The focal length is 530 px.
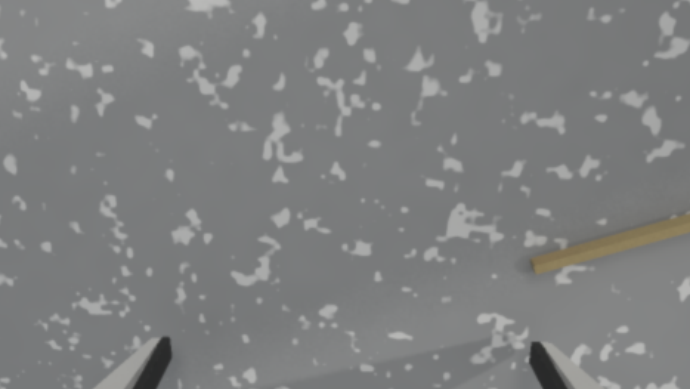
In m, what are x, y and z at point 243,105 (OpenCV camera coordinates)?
(-0.023, -0.020, 0.120)

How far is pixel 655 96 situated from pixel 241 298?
0.348 feet

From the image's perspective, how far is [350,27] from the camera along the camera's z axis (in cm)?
11.4

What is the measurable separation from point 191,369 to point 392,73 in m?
0.094

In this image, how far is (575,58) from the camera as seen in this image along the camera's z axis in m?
0.115

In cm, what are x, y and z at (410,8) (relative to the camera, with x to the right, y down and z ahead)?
(1.4, -4.0, 11.3)

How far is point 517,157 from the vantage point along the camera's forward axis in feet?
0.400

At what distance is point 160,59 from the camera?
11.7 centimetres

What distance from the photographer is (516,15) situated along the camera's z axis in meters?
0.113

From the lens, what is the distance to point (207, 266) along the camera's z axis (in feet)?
0.436

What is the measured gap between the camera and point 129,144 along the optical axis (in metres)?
0.124

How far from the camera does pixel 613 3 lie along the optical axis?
0.365ft

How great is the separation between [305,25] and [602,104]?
67 mm

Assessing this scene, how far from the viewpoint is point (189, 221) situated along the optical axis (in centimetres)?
12.9

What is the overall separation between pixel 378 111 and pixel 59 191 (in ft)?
0.264

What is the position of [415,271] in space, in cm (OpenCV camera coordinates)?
(1.7, 1.9, 13.1)

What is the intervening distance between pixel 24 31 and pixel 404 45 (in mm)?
86
